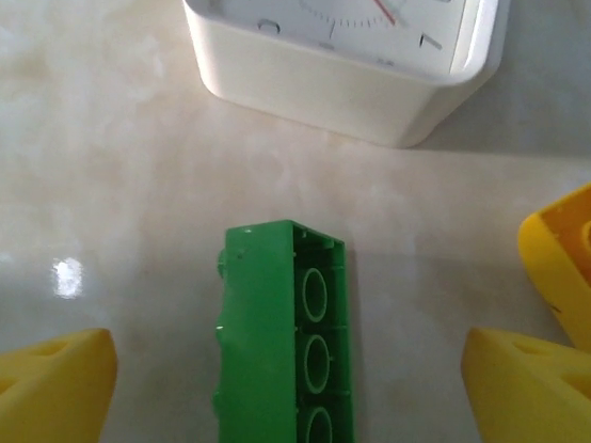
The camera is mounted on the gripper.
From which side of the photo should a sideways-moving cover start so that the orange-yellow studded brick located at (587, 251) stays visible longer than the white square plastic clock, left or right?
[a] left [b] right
a
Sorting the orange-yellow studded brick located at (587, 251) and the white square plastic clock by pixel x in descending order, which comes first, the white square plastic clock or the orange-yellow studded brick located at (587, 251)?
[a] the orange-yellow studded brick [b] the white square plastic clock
a
